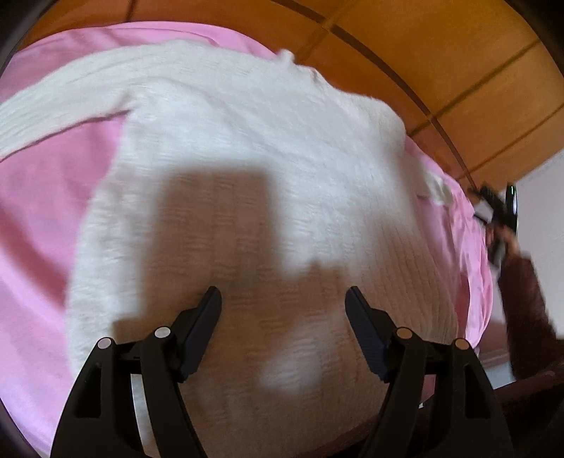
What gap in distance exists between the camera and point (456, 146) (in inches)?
21.45

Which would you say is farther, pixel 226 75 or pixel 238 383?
pixel 226 75

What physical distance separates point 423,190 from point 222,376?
23.53 inches

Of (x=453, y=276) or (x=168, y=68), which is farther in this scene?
(x=453, y=276)

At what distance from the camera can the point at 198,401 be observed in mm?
96

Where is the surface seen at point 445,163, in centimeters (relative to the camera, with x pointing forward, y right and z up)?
(63.5, 64.0, 28.0)

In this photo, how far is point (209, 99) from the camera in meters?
0.202

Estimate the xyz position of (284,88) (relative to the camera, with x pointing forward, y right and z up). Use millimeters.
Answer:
(266, 6, 215)

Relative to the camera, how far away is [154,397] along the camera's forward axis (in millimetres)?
42

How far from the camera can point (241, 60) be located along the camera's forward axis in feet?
0.785

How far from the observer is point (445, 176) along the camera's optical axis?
0.628 m

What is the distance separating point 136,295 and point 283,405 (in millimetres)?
121

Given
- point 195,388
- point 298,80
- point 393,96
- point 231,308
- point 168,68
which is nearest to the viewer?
point 195,388

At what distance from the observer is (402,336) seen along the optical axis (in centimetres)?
7.1

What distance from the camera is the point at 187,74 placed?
0.195 meters

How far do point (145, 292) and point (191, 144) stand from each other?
13.3 centimetres

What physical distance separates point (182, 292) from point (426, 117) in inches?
28.74

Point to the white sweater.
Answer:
(247, 176)
